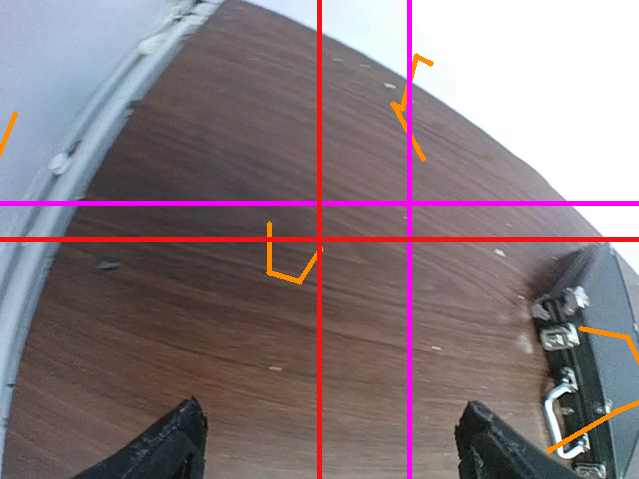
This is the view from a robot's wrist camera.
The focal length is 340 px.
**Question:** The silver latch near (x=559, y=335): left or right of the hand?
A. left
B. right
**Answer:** B. right

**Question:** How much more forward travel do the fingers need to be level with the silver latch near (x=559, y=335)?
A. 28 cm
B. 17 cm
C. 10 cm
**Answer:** B. 17 cm

